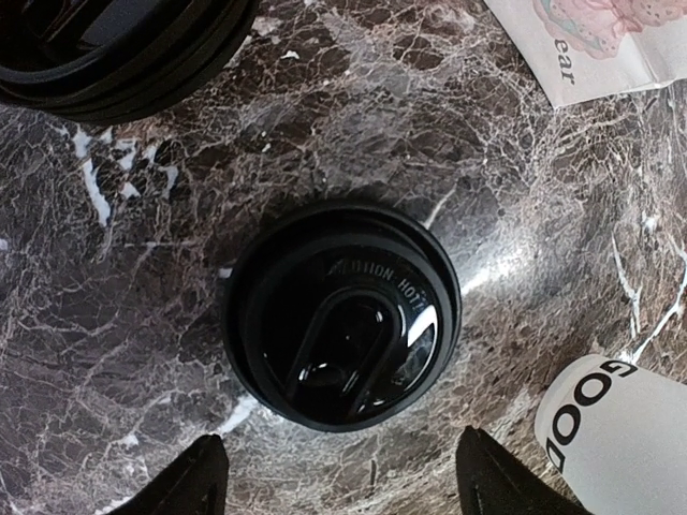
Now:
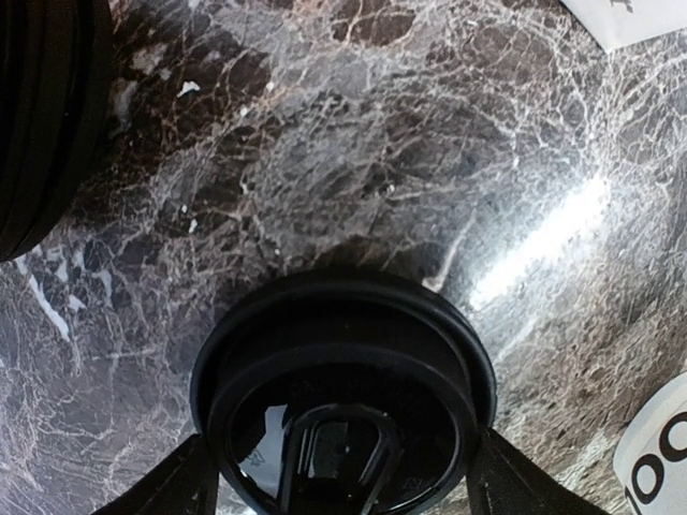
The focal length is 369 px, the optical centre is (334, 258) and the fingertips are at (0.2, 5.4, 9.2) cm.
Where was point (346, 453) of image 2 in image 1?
[346, 342]
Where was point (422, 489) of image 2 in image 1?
[399, 386]
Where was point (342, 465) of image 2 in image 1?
[343, 354]
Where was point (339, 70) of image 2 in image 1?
[392, 76]
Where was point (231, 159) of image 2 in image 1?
[309, 110]
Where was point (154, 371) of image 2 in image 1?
[186, 263]
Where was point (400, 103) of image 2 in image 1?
[424, 107]
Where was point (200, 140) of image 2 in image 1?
[290, 91]
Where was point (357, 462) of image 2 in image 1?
[360, 348]
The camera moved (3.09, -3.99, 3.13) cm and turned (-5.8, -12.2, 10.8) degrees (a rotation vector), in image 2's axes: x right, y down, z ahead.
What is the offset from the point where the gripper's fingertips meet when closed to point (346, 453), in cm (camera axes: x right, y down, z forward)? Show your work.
Same point in image 1: (346, 342)
Lens distortion: too large to triangulate
Depth: about 8.2 cm
Right of the camera: about 0.3 cm
Down from the camera: about 4.8 cm
From the fingertips = (right, down, depth) - fingertips = (0.3, 4.8, 8.2) - (0.2, 5.4, 9.2) = (0.1, -0.6, -1.0) cm
Would the fingertips close on that exact spot? maybe
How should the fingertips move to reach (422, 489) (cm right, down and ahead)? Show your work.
Same point in image 1: (399, 386)
Lens distortion: too large to triangulate
Depth: about 8.7 cm
Right of the camera: about 2.5 cm
Down from the camera: about 6.5 cm
From the fingertips = (right, down, depth) - fingertips = (2.5, 6.5, 8.7) - (0.2, 5.4, 9.2) = (2.3, 1.1, -0.5) cm
Would the fingertips close on that exact spot? maybe
